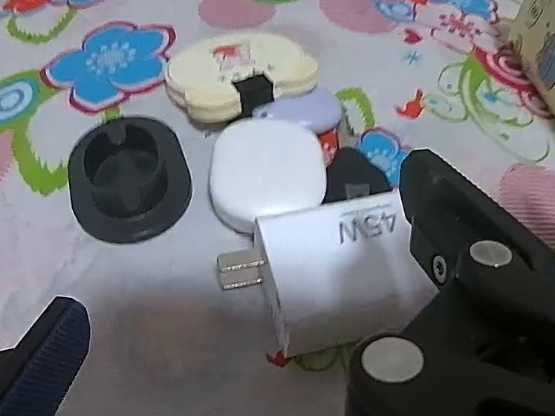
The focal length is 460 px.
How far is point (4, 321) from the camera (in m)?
0.146
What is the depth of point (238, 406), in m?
0.133
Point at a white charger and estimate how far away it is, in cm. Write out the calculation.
Position in the image: (336, 274)
Edges: (309, 208), (341, 343)
Span in pixels = √((341 - 309)² + (343 - 208)²) = 139 px
Physical span ≈ 4.6 cm
Depth = focal length · physical span / span in pixels = 460 · 4.6 / 139 = 15.2 cm
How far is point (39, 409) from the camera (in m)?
0.078
